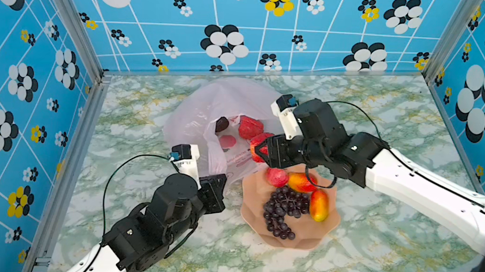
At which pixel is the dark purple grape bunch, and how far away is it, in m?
(280, 205), 0.864 m
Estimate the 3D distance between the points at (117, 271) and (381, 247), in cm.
64.0
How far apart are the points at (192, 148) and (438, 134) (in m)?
0.795
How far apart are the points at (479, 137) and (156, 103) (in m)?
0.988
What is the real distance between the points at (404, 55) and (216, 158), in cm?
81.6
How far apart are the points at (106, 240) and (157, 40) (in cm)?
76.7
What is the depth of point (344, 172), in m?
0.567
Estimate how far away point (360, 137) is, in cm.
59.4
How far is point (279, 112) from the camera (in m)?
0.730
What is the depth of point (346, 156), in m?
0.566
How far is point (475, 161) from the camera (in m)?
1.037
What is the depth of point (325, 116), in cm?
60.3
